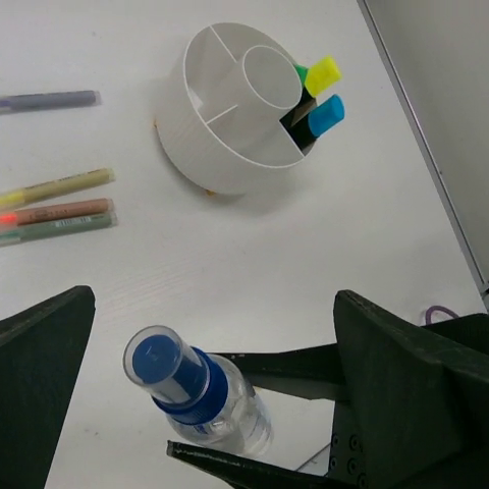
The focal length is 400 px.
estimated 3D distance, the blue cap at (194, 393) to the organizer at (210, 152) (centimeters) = 24.6
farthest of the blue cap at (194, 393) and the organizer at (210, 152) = organizer
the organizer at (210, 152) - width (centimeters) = 13.6
